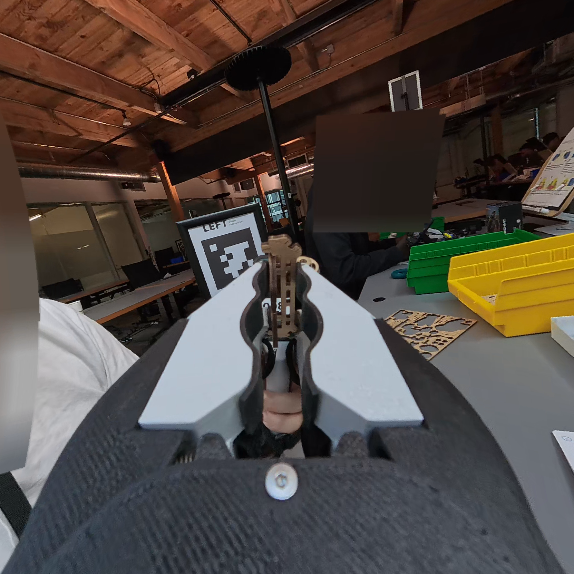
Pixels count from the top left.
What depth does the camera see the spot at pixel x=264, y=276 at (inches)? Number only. 5.0
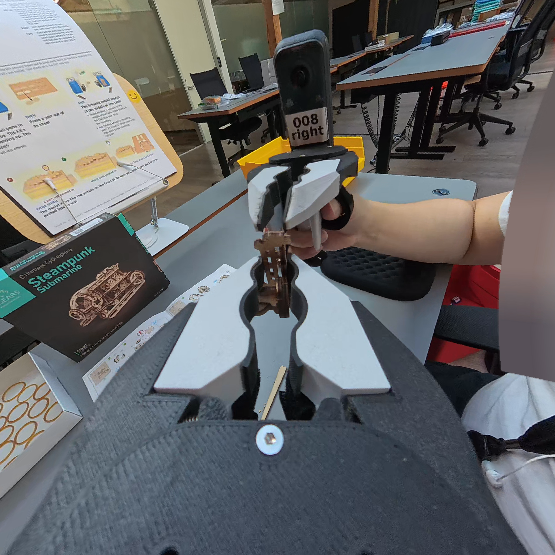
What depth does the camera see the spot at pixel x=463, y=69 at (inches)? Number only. 44.7
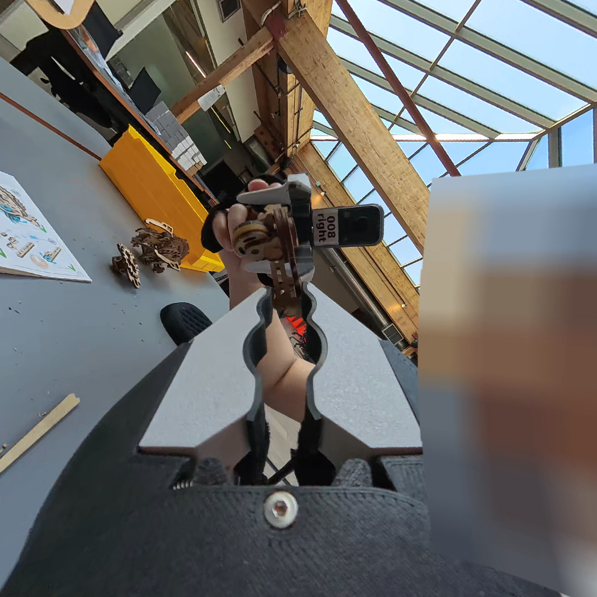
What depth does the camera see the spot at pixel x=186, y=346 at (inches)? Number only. 3.6
